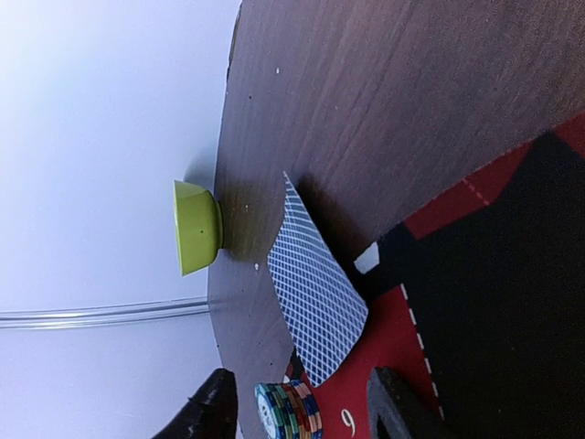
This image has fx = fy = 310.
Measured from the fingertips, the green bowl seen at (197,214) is 9.8in away.
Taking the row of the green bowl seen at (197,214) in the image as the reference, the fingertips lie below it.
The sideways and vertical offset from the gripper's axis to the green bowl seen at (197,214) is 4.1in left and 1.3in down.
